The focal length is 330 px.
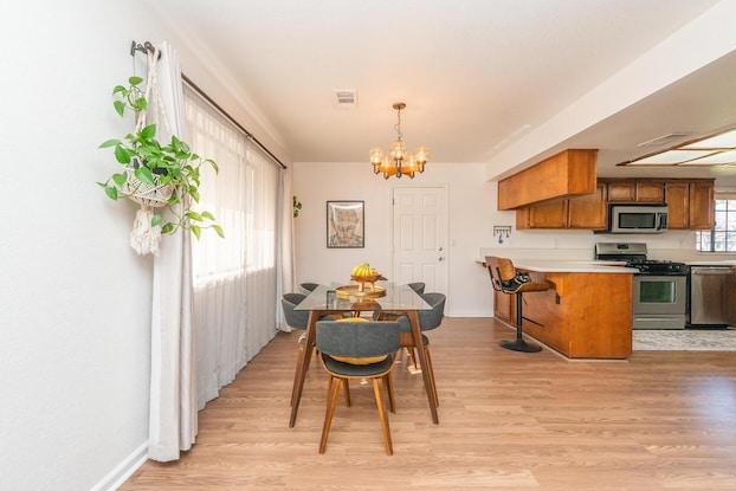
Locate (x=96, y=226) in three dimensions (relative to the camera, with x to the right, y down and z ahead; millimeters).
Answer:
(-1206, -84, 1463)

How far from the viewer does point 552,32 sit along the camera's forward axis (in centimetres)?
202

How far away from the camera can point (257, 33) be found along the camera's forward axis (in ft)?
6.76

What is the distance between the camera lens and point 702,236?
5593 millimetres

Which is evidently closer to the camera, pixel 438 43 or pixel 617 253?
pixel 438 43

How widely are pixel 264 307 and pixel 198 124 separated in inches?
83.4

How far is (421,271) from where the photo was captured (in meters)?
5.29

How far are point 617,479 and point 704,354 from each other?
3047 millimetres

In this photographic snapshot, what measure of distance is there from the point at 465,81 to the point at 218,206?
2184 mm

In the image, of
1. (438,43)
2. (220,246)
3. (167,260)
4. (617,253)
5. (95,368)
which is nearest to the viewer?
(95,368)

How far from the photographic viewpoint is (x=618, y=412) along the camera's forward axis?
2.33 metres

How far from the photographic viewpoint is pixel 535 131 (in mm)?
3682

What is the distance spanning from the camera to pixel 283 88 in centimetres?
277

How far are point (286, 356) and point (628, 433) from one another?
2.83 meters

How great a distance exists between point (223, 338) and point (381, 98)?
244cm

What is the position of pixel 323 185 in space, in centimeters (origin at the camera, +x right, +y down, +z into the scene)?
(-72, -97, 529)

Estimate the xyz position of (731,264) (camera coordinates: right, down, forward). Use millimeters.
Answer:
(5193, 270, 4674)

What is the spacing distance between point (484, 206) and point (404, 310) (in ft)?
12.4

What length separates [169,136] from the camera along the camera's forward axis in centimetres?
175

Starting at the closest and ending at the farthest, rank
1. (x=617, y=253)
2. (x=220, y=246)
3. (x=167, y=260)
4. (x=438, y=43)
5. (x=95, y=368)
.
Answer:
1. (x=95, y=368)
2. (x=167, y=260)
3. (x=438, y=43)
4. (x=220, y=246)
5. (x=617, y=253)

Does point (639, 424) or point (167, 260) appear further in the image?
point (639, 424)

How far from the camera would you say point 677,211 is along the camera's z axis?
5.11m
